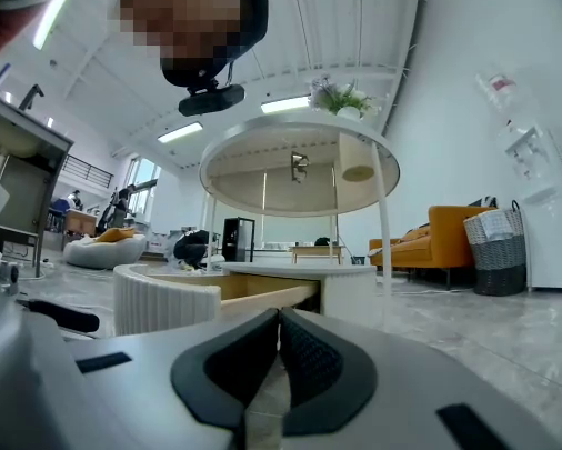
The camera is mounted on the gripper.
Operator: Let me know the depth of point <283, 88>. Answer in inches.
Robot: Approx. 87.9 in.
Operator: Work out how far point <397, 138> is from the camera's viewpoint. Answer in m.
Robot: Approx. 2.318 m.
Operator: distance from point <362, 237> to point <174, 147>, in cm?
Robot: Approx. 478.7 cm.
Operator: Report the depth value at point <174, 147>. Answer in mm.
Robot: Approx. 3561 mm.
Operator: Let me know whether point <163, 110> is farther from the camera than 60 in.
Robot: Yes.
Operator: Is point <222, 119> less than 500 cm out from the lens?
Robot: Yes.
